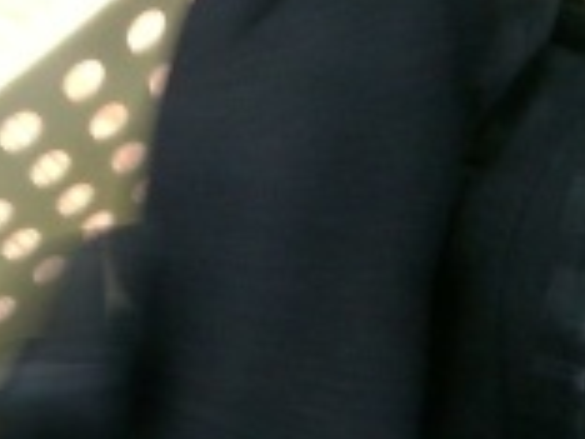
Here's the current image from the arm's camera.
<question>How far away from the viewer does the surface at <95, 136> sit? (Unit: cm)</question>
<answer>16.2 cm</answer>
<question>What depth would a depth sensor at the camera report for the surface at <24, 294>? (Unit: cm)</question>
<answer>18.5 cm</answer>
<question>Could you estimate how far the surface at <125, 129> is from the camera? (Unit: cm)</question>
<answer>16.9 cm</answer>
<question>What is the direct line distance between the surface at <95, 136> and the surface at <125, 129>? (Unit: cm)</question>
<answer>0.8 cm</answer>
